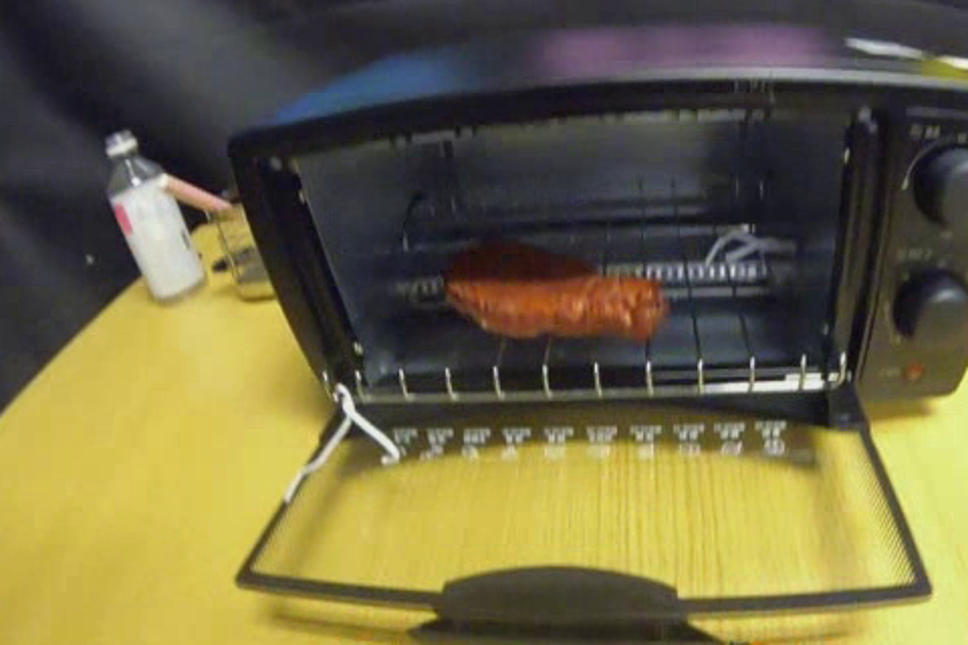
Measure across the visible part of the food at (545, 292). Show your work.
Physical span ≈ 10.2 cm
Opposite edges: (444, 291), (662, 294)
Apparent span = sqrt((662 - 444)^2 + (294 - 291)^2) = 218 px
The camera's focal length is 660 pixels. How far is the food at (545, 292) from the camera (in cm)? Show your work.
Distance = focal length * physical span / apparent span = 660 * 10.2 / 218 = 30.9 cm
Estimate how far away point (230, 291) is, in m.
0.542
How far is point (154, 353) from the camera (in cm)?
46.8
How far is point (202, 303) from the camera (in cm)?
53.1
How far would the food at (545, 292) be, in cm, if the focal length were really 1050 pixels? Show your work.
Distance = focal length * physical span / apparent span = 1050 * 10.2 / 218 = 49.1 cm
